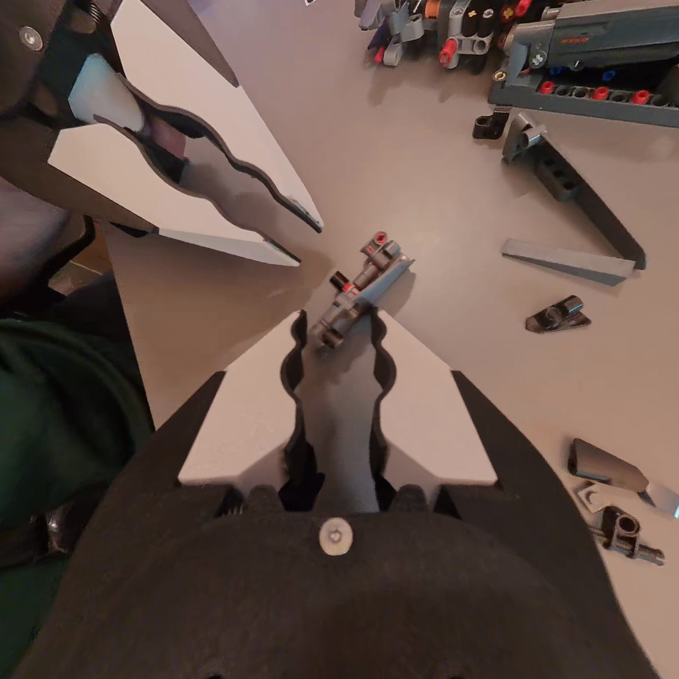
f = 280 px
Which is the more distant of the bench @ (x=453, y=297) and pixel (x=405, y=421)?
The bench @ (x=453, y=297).
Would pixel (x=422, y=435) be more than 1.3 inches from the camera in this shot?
Yes.
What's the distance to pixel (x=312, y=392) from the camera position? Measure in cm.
About 15.7 centimeters.
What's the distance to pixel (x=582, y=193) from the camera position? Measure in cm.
About 13.1 centimeters.
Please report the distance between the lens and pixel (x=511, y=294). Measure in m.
About 0.139 meters.
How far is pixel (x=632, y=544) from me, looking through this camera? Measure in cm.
About 10.4 centimeters.
